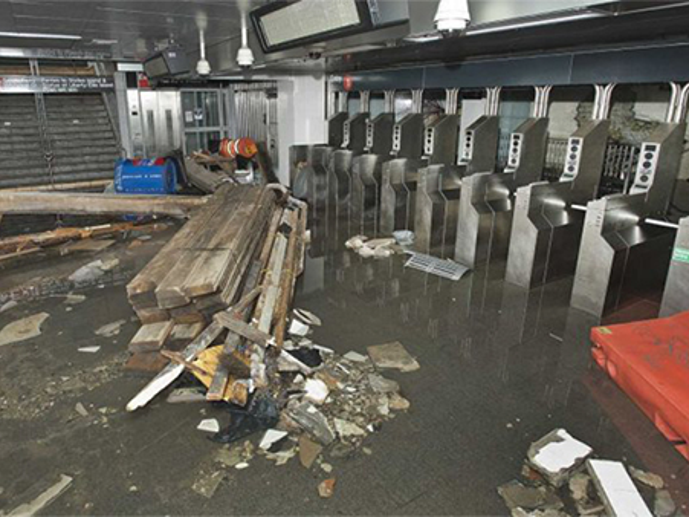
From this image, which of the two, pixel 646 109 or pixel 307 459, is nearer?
pixel 307 459

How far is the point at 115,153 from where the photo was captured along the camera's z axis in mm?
10354

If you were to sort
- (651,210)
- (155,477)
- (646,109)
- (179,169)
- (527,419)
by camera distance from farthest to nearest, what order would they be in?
(179,169)
(646,109)
(651,210)
(527,419)
(155,477)

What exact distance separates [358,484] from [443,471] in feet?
1.54

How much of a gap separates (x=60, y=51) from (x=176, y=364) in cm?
616

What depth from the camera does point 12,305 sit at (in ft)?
14.0

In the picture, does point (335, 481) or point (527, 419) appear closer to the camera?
point (335, 481)

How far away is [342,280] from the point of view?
5.16m

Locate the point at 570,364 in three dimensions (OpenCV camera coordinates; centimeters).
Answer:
(167, 79, 364)

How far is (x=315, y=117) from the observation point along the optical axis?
8945 millimetres

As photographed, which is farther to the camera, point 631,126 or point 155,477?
point 631,126

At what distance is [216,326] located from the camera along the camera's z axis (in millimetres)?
3350

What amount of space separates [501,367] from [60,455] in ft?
9.71

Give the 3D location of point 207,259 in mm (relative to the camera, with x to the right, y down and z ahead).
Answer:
(-1123, 7, 3718)

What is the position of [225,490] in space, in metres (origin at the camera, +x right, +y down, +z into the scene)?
(-0.61, 1.18, 2.33)

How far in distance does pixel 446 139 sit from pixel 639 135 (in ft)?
7.28

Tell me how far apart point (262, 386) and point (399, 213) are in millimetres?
4323

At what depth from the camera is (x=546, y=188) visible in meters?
4.94

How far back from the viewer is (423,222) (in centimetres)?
599

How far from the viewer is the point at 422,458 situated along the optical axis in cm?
262

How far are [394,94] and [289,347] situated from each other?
5439 millimetres

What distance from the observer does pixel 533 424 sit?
2.94 metres

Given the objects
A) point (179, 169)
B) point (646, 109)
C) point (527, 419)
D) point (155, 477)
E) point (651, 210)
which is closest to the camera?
point (155, 477)
